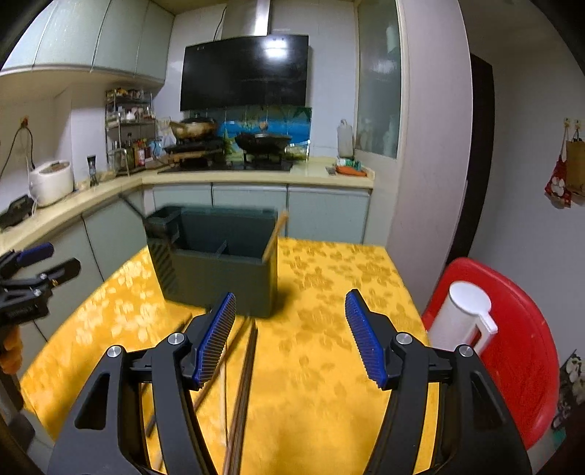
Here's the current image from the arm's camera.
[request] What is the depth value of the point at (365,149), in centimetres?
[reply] 114.8
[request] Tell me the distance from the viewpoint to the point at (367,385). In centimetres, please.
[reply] 23.8
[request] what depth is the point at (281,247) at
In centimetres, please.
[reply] 57.5
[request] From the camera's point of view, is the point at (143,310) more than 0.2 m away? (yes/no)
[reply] yes
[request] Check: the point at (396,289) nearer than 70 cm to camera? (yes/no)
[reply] yes
